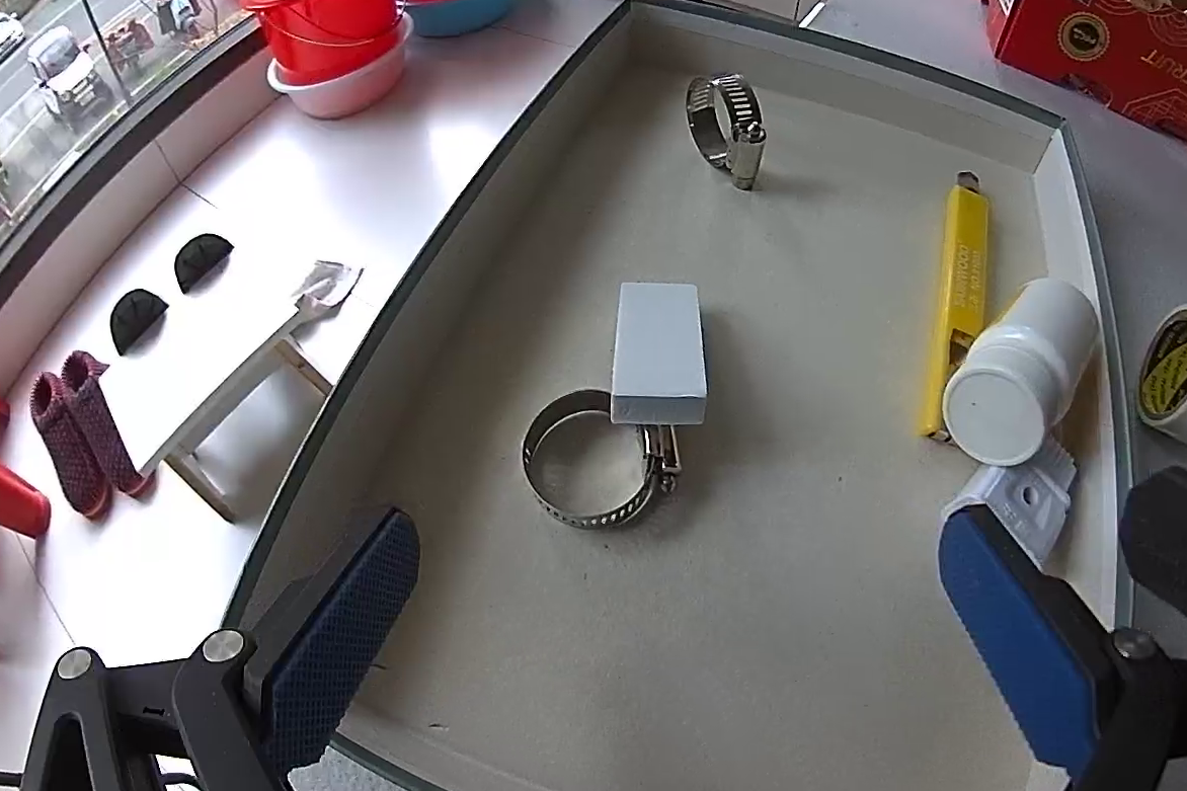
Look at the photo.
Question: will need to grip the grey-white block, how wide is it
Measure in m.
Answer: 0.023m

